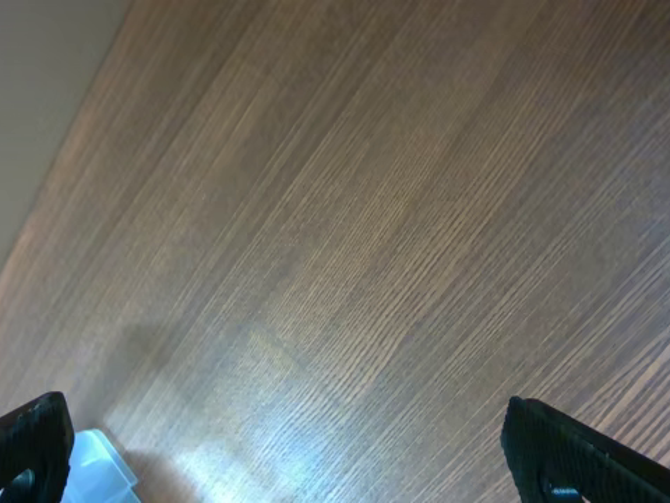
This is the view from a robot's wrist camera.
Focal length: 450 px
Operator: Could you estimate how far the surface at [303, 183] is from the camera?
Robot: It's 35.7cm away.
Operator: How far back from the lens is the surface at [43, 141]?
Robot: Maybe 43.0cm.
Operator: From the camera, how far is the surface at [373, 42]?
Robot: I'd say 34.4cm.
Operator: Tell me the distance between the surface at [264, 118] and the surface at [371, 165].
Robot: Close to 10.2cm.
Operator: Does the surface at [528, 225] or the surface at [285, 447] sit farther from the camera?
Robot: The surface at [285, 447].
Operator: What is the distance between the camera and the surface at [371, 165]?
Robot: It's roughly 34.0cm from the lens.
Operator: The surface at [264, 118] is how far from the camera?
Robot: 37.1cm or so.
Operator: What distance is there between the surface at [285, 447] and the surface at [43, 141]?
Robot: That's roughly 37.4cm.
